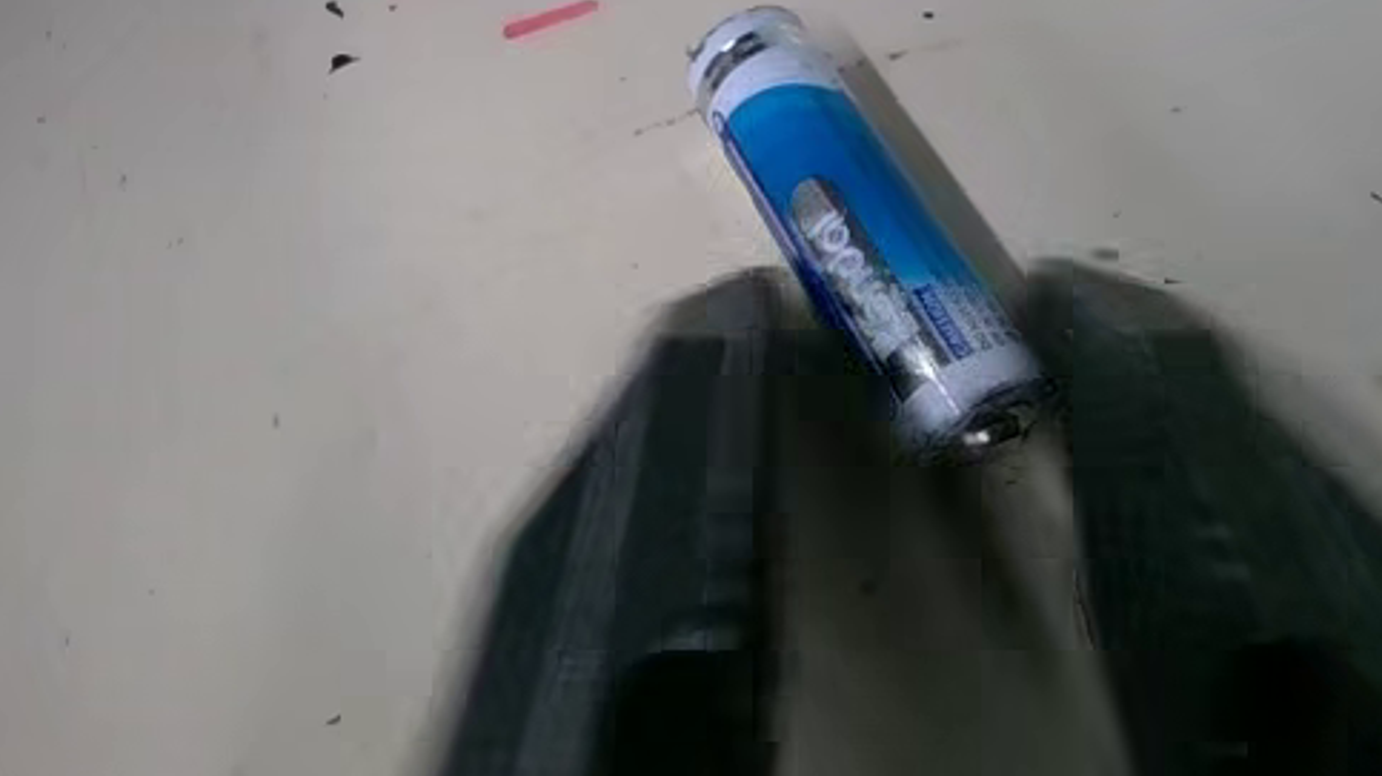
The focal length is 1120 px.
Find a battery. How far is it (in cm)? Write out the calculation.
Location: (885, 273)
Endpoints: (797, 273), (919, 197)
Span in the image = √((919 − 797)² + (273 − 197)²) = 144 px
True span ≈ 1.2 cm
Depth = focal length × true span / span in the image = 1120 × 1.2 / 144 = 9.3 cm
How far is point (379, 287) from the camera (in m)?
0.108
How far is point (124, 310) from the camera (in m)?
0.109
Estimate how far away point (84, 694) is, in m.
0.087
